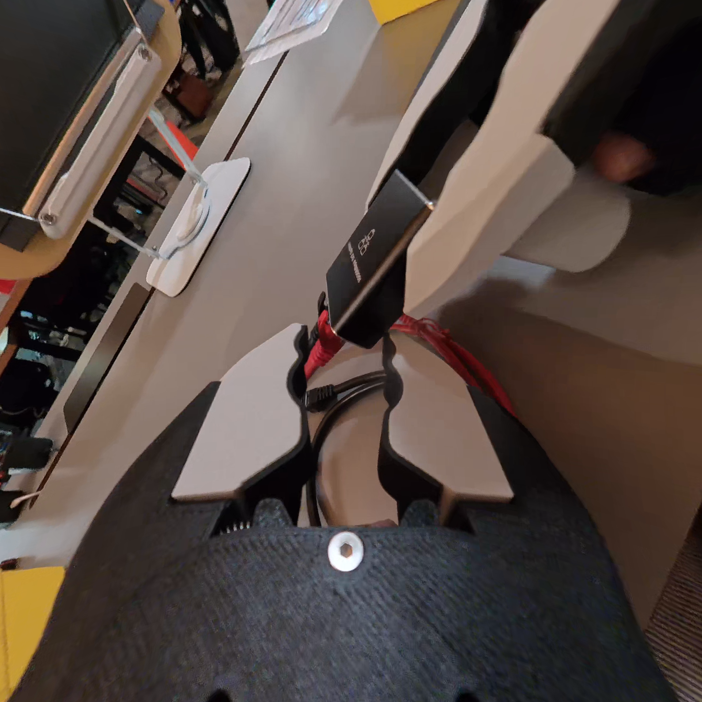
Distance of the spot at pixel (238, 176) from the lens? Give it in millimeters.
418 mm or so.
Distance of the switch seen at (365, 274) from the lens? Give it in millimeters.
109 mm or so.
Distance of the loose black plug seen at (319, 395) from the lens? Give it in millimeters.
203 mm or so.
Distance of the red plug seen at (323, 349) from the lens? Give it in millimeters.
142 mm or so.
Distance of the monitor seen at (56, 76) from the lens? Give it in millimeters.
276 mm or so.
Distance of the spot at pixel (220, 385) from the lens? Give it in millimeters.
92 mm or so.
